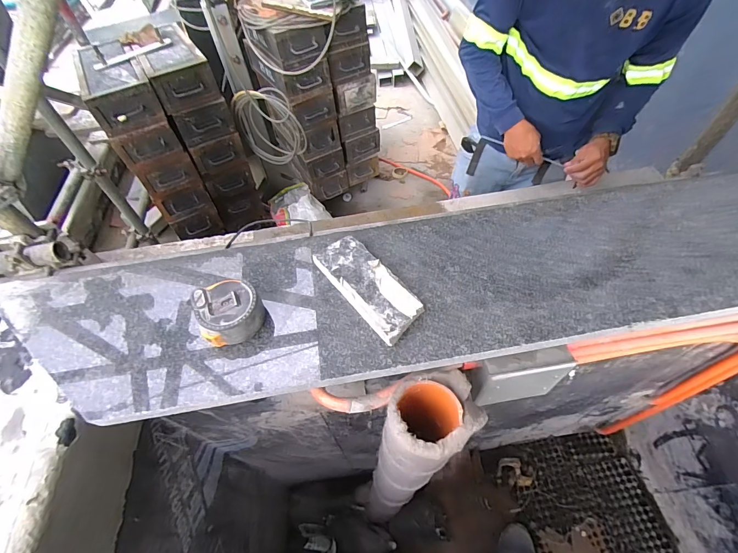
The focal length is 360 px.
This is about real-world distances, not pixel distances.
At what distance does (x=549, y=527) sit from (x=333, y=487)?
2.394ft

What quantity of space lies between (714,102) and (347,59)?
1438mm

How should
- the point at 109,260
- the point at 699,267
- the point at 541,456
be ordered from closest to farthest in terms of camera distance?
the point at 699,267
the point at 109,260
the point at 541,456

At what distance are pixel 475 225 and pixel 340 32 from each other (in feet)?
4.83

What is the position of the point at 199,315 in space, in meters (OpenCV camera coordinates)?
(-0.182, 0.042, 0.383)

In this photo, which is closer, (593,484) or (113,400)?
(113,400)

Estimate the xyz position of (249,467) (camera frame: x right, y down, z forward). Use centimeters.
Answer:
(-29.1, 46.6, 86.7)

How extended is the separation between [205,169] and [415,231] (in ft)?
4.57

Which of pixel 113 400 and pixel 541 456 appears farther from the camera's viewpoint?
pixel 541 456

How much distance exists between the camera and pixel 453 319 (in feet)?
1.35

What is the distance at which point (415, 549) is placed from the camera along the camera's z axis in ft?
3.65

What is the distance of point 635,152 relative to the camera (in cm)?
150.9

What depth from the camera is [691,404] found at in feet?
3.26

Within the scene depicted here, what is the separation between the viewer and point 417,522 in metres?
1.11

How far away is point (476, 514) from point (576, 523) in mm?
339

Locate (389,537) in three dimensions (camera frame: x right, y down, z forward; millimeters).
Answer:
(65, 846, 1154)

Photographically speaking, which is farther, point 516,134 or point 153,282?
point 516,134

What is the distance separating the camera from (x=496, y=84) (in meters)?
0.92

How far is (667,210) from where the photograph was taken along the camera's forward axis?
1.613ft

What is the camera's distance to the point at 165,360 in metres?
0.40

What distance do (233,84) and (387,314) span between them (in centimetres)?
172.8

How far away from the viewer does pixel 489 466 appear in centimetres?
127.9

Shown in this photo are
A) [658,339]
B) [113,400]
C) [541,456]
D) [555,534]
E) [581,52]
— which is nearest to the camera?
[113,400]
